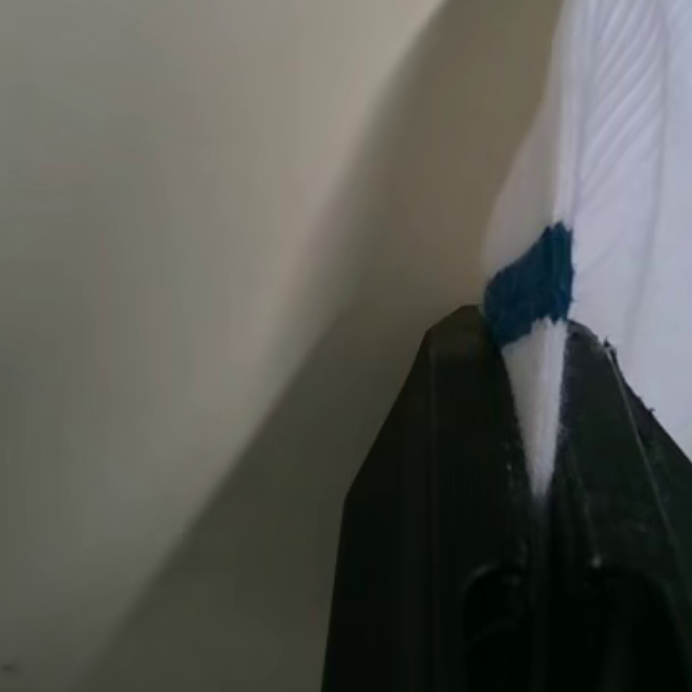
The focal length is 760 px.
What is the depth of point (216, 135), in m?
0.088
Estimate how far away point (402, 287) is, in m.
0.095
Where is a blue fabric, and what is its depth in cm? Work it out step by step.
Location: (533, 289)
Opposite edges: (491, 331), (569, 260)
Apparent size = √((569 − 491)² + (331 − 260)²) = 105 px
Actual size ≈ 1.1 cm
Distance = focal length × actual size / apparent size = 760 × 1.1 / 105 = 8.0 cm
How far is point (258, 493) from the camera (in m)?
0.082
